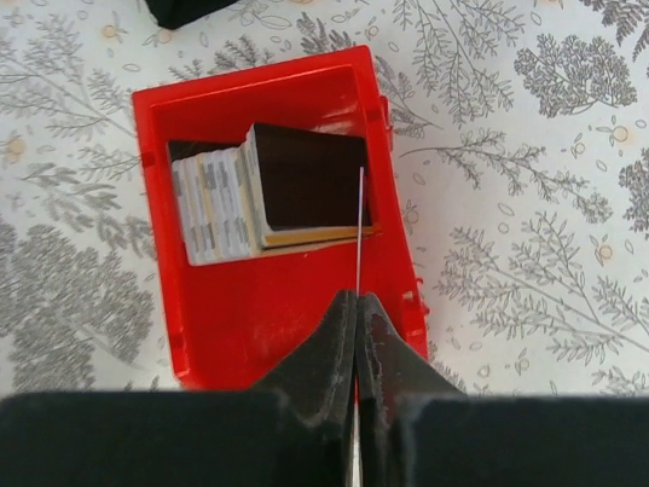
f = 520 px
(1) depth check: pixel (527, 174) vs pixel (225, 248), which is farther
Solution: pixel (527, 174)
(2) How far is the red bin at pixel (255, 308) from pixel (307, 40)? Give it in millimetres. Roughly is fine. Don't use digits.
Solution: one hundred seventy-one millimetres
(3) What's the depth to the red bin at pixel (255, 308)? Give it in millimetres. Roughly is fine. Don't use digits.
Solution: three hundred twenty-three millimetres
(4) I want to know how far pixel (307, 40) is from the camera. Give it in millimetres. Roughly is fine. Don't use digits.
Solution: three hundred thirty-one millimetres
